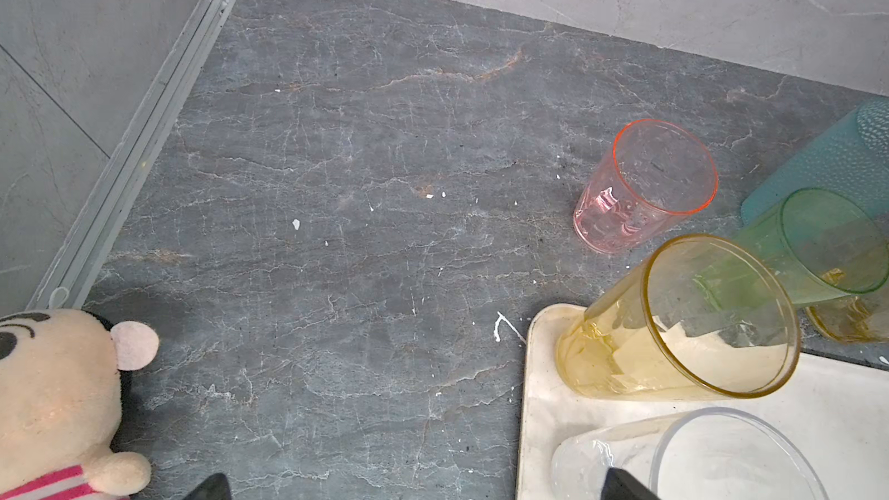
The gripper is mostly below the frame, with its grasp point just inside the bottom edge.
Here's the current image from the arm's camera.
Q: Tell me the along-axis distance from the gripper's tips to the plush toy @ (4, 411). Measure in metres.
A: Roughly 0.090 metres ahead of the tips.
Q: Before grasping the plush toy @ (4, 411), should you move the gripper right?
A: no
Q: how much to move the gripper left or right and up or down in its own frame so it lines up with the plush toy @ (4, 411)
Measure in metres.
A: The gripper should go 0.224 metres to the left and 0.060 metres down.
